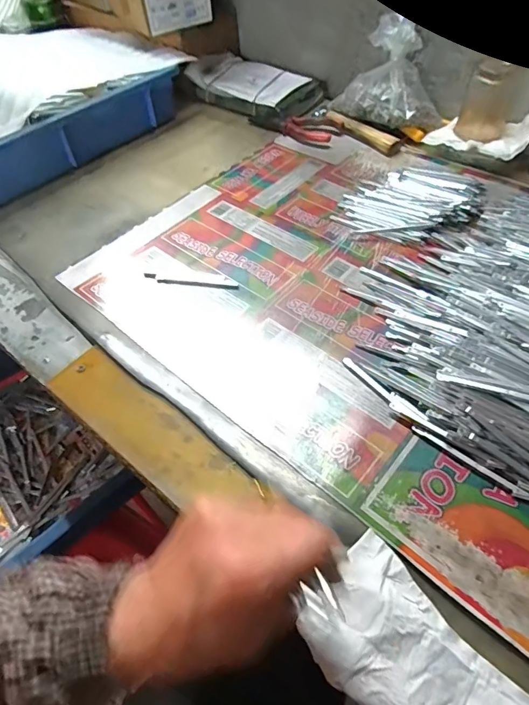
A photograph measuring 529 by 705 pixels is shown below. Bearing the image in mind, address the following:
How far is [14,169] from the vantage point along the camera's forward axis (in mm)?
551

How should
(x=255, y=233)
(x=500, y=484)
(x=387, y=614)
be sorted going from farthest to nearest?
(x=255, y=233)
(x=500, y=484)
(x=387, y=614)

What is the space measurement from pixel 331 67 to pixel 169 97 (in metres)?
0.260

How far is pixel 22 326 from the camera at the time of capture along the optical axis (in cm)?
43.5

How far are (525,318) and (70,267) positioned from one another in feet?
1.511

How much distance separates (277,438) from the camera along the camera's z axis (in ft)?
1.113

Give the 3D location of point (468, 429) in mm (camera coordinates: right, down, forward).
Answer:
(152, 57, 319)

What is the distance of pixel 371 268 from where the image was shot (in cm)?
45.8

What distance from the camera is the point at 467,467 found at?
31.8 cm

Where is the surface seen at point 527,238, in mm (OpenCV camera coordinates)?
(256, -111, 417)

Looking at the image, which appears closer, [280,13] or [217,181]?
[217,181]

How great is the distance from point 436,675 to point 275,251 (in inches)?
15.31

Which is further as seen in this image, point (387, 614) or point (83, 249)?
point (83, 249)

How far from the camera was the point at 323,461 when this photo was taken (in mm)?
325

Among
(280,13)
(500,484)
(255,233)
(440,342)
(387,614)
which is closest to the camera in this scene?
(387,614)

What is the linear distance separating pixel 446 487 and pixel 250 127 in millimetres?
601

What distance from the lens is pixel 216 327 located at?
0.418 meters

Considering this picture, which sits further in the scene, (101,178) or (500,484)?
(101,178)

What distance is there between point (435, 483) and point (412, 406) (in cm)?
6.1

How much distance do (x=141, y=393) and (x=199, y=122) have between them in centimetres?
49.4

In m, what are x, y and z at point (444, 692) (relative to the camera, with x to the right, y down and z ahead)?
(0.097, 0.184, 0.232)

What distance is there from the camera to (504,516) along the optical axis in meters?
0.298

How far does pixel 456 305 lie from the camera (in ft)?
1.271
